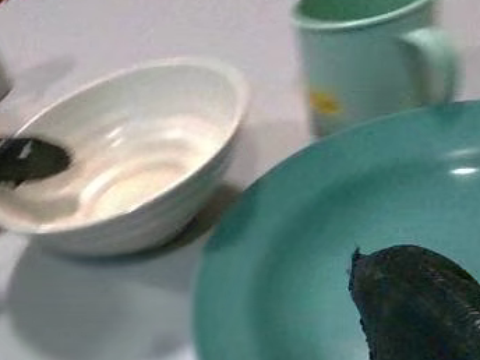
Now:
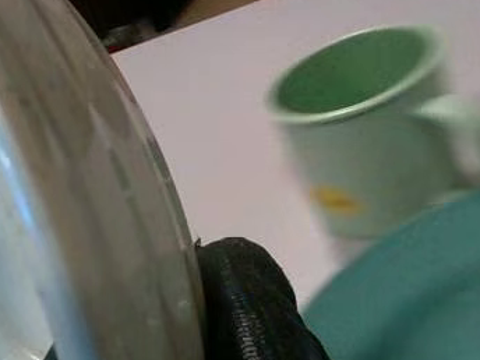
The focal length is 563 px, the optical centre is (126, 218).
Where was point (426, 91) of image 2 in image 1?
[418, 22]
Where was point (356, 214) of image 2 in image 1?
[338, 115]
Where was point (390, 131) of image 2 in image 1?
[378, 47]
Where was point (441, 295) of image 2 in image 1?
[381, 177]
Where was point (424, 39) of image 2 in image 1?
out of view
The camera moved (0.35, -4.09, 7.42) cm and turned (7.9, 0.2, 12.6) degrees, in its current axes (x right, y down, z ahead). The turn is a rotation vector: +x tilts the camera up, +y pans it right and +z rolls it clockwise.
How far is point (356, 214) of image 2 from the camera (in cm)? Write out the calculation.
Same point in image 1: (338, 115)
Lens distortion: small
With the camera's turn undone = (338, 115) rotated by (-7.9, -0.2, -12.6) degrees = (313, 151)
Disparity in y = 151 - 214 = -63 px
Pixels from centre = 151 - 218 = -67 px
Depth = (focal length × move down - pixels from centre × move ahead) / disparity = (563 × (-4.09) - (-67) × 7.42) / (-63) = (-2302.67 - (-497.14)) / (-63) = -1805.53 / (-63) = 28.7 cm
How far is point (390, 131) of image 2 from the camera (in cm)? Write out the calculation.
Same point in image 1: (378, 47)
Lens distortion: small
With the camera's turn undone = (378, 47) rotated by (-7.9, -0.2, -12.6) degrees = (333, 80)
Disparity in x = 333 - 390 = -57 px
Pixels from centre = 333 - 126 = 207 px
Depth = (focal length × move right - pixels from centre × move ahead) / disparity = (563 × 0.35 - 207 × 7.42) / (-57) = (197.05 - 1535.94) / (-57) = -1338.89 / (-57) = 23.5 cm
